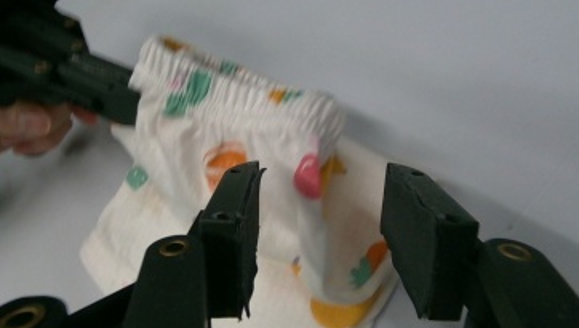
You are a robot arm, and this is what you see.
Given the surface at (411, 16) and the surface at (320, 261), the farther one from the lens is the surface at (411, 16).
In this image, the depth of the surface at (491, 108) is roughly 146 millimetres.
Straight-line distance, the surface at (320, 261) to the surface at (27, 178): 281 millimetres.
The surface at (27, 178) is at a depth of 285 millimetres.
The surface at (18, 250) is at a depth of 243 millimetres.
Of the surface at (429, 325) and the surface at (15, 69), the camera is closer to the surface at (429, 325).
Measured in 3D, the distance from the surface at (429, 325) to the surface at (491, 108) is 91 millimetres.
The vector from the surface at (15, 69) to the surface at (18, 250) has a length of 149 millimetres.
